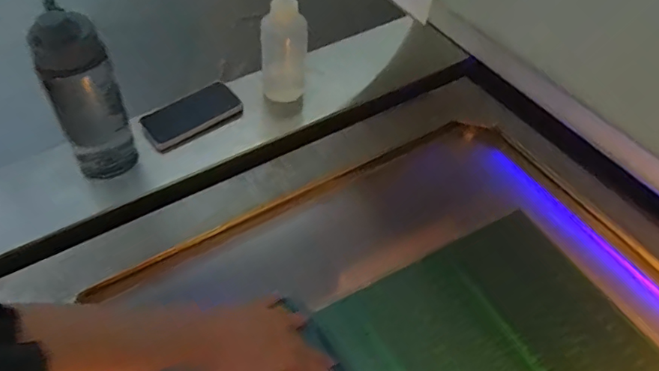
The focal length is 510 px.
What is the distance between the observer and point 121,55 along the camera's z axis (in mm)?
1316

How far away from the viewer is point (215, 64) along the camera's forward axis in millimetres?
1474

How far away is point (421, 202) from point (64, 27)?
2.276 ft

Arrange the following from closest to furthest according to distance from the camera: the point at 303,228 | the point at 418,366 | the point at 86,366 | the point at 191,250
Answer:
the point at 86,366 < the point at 418,366 < the point at 191,250 < the point at 303,228

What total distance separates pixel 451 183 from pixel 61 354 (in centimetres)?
74.1

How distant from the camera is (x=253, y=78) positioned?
831mm

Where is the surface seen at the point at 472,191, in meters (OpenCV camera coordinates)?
(0.268, 0.010, 0.987)

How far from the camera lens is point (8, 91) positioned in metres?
1.065

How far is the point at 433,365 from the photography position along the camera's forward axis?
639 mm

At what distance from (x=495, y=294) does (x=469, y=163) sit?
314mm

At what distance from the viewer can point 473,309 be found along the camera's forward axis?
68.7 cm

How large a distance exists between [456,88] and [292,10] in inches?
13.09

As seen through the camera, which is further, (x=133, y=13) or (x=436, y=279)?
(x=133, y=13)

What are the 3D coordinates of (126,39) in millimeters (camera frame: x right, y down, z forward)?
(-531, -382, 1275)

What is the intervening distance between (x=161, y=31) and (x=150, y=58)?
0.326ft

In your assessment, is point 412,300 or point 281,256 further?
point 281,256

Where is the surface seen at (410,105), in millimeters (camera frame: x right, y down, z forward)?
(138, -138, 890)

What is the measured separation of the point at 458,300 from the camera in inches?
27.20

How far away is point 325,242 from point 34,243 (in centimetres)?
52.5

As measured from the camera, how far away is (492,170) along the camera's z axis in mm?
966

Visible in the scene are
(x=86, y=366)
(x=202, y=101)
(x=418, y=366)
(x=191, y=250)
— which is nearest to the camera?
(x=86, y=366)

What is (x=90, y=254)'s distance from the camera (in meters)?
0.652
